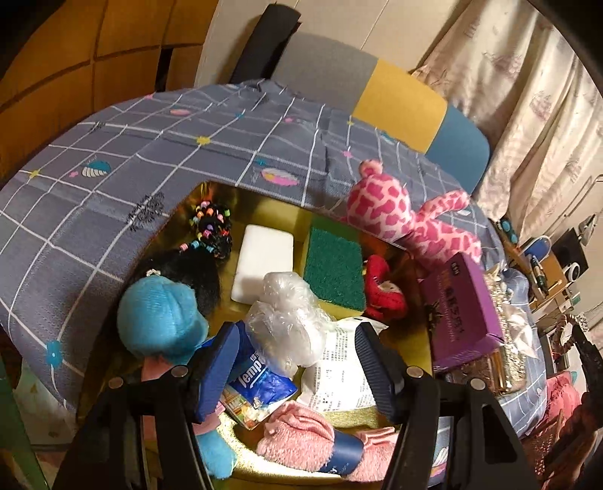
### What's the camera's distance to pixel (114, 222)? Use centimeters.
21.7 cm

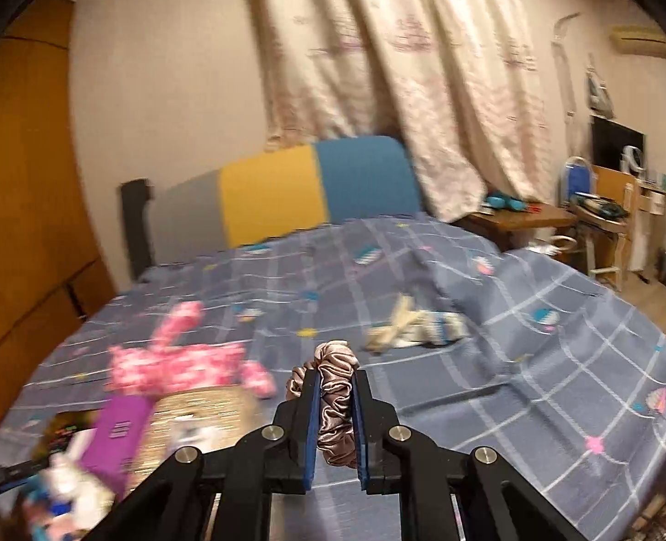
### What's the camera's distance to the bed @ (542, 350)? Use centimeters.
33.3 cm

